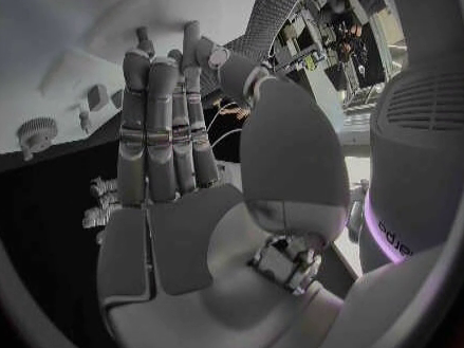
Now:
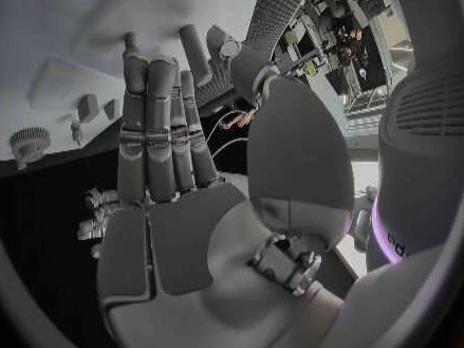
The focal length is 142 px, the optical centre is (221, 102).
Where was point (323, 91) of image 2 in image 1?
[322, 86]
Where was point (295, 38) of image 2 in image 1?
[294, 32]
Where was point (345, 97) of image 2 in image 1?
[343, 93]
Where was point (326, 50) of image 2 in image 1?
[325, 45]
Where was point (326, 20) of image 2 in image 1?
[326, 15]
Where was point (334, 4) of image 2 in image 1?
[334, 0]
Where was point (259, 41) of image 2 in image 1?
[258, 35]
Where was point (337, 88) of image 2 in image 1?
[336, 83]
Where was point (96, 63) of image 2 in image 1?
[108, 56]
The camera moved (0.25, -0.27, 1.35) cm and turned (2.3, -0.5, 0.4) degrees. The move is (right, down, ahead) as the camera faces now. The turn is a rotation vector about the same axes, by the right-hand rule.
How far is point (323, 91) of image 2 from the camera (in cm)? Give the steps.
In image 1: (322, 86)
Lens distortion: too large to triangulate
Estimated depth: about 277.3 cm
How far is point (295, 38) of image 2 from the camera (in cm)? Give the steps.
In image 1: (294, 32)
Lens distortion: too large to triangulate
Estimated depth: about 125.6 cm
